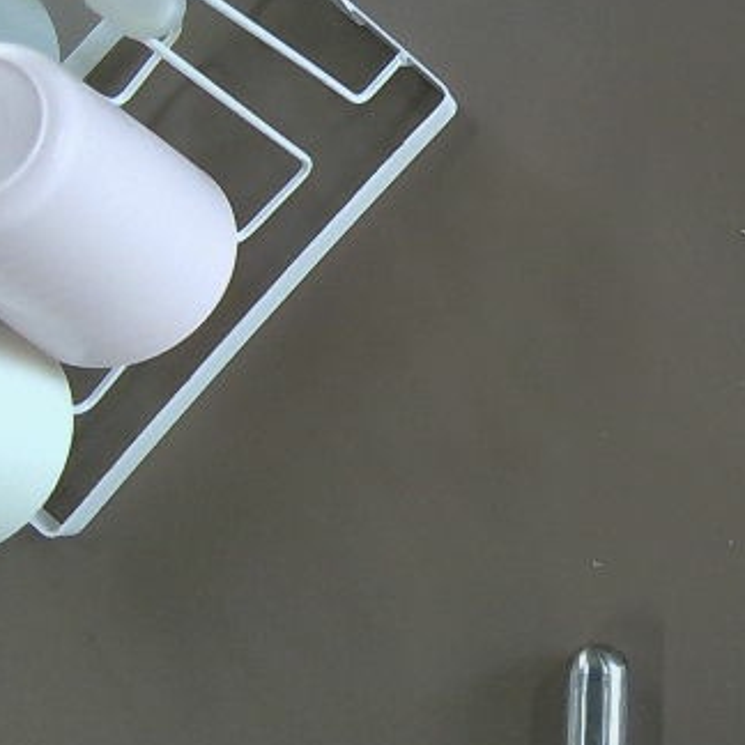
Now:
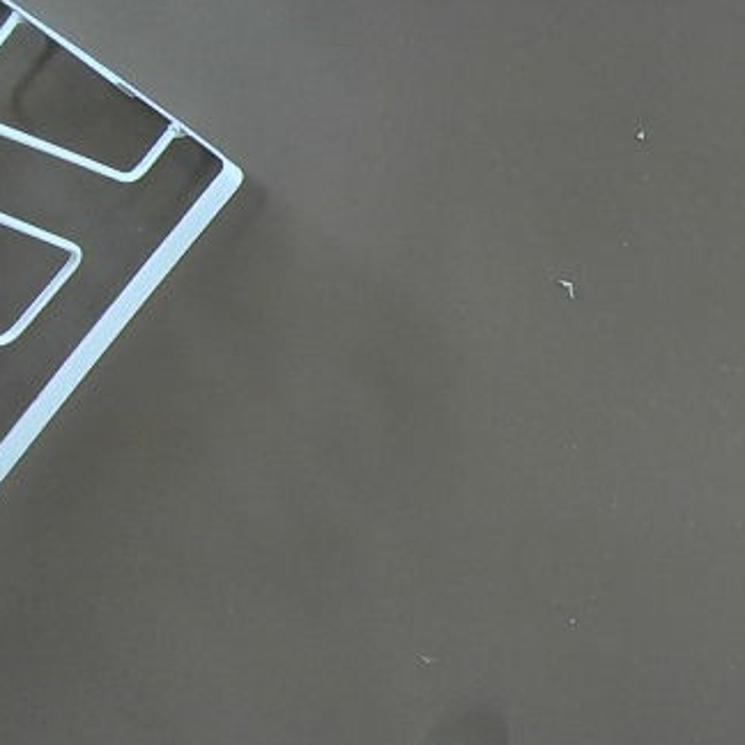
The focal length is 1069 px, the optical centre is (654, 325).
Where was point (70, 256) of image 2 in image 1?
[301, 165]
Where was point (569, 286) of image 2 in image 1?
out of view
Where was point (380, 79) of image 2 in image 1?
[589, 29]
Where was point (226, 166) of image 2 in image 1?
[446, 97]
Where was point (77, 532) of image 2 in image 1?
[288, 418]
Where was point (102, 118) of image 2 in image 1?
[334, 42]
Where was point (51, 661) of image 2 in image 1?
[259, 531]
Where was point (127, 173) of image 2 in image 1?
[357, 94]
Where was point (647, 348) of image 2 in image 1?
out of view
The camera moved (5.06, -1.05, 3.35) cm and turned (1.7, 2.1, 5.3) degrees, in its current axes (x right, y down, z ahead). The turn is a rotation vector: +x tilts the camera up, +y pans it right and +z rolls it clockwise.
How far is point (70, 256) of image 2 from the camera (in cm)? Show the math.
In image 1: (301, 165)
Lens distortion: small
Corrected for the turn = (301, 165) rotated by (-1.7, -2.1, -5.3) degrees = (246, 231)
Disparity in x = 246 - 70 = 176 px
Pixels from centre = 246 - 654 = -408 px
Depth = (focal length × move right - pixels from centre × move ahead) / disparity = (1069 × 5.06 - (-408) × 3.35) / 176 = (5409.14 - (-1366.8)) / 176 = 6775.94 / 176 = 38.5 cm
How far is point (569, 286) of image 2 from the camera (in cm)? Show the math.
In image 1: out of view, so can't triangulate
Depth by eye ≈ 38.9 cm
